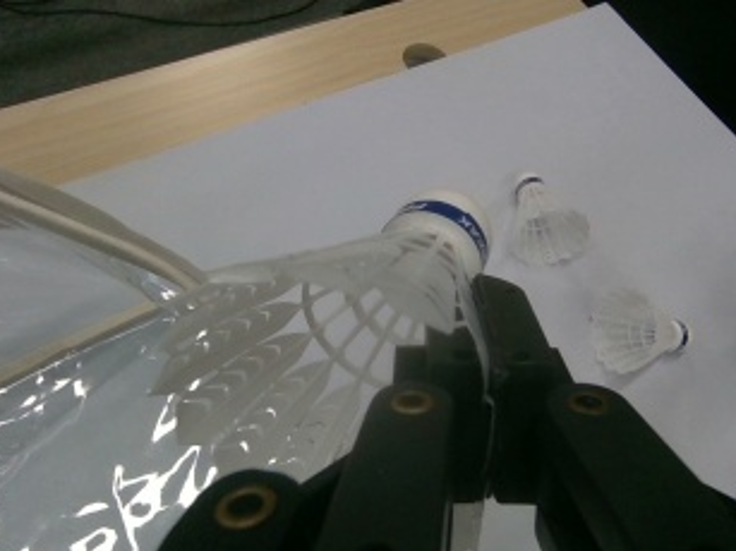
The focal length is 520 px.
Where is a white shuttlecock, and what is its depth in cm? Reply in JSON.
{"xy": [636, 331], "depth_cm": 42.5}
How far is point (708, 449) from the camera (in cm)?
39.9
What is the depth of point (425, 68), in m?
0.498
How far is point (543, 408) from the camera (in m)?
0.072
